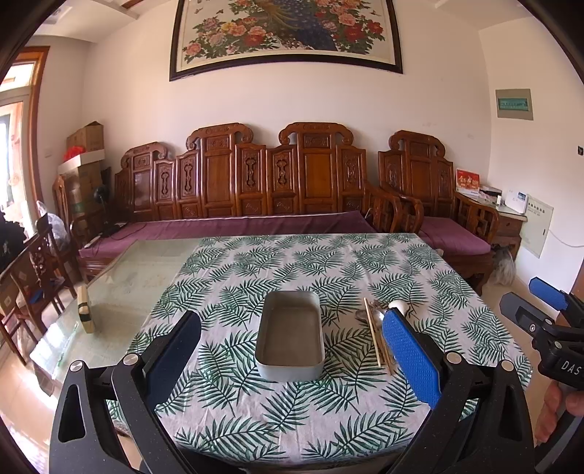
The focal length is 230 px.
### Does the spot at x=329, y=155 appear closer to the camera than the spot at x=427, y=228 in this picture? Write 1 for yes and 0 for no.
0

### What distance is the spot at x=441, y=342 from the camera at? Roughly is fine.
0.4 metres

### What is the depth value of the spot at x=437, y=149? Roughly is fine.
1.4 metres

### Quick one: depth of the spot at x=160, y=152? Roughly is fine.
1.4 metres

